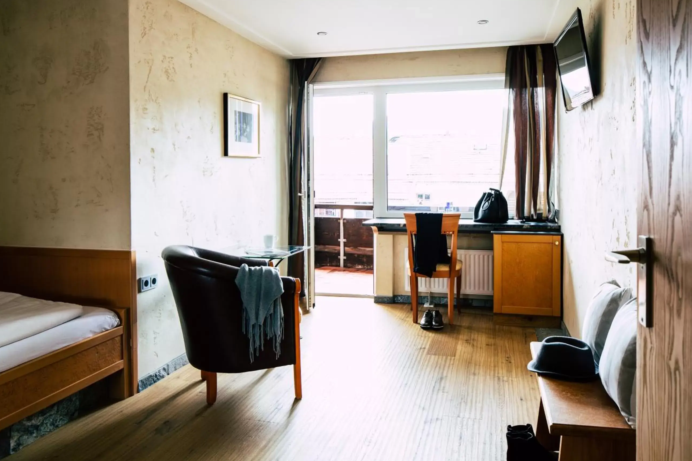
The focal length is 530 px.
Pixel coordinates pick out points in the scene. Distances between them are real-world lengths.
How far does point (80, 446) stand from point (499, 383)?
2.26m

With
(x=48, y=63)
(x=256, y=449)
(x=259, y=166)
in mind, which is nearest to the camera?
(x=256, y=449)

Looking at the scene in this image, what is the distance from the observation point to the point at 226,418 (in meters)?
2.76

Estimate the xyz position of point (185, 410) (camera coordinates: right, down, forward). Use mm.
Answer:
(-867, 972, 2877)

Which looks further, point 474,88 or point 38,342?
point 474,88

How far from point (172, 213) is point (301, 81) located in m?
2.30

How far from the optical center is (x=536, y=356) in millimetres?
2077

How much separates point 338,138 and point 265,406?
3.87 meters

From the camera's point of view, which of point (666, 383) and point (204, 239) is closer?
point (666, 383)

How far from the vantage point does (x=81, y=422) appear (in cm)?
276

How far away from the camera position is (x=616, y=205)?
2484 mm

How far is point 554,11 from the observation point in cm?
369

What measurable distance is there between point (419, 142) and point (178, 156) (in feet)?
8.57

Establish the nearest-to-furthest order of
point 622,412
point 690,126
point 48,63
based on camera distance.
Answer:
point 690,126 → point 622,412 → point 48,63

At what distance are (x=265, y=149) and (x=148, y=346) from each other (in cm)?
211

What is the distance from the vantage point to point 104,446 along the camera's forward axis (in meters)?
2.50

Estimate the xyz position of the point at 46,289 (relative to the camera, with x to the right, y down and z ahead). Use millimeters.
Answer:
(-1801, 353, 3224)

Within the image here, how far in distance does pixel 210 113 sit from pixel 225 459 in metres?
2.41

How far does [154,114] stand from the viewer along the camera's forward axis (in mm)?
3216

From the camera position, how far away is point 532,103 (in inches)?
185

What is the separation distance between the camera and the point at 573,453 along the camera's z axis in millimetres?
1698

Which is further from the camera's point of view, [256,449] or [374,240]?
[374,240]

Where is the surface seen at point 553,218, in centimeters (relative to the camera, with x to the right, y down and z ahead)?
(187, -11, 467)
